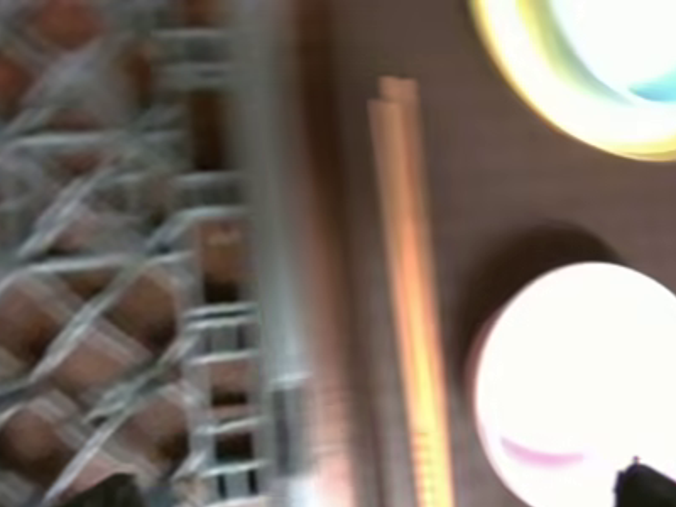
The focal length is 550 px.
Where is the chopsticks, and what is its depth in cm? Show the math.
Location: (413, 305)
Opposite edges: (395, 325), (440, 320)
Size in pixels = sqrt((440 - 395)**2 + (325 - 320)**2) = 45 px
Physical size ~ 2.4 cm
Depth = focal length * physical size / size in pixels = 550 * 2.4 / 45 = 29.3 cm
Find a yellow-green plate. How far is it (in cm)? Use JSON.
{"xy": [637, 70], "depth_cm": 30.7}
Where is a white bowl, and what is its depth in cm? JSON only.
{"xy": [595, 389], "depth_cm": 29.6}
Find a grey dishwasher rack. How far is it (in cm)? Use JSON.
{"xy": [31, 222], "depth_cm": 23.9}
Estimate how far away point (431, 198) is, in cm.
28.5
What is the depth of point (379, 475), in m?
0.278
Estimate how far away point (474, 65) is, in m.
0.291
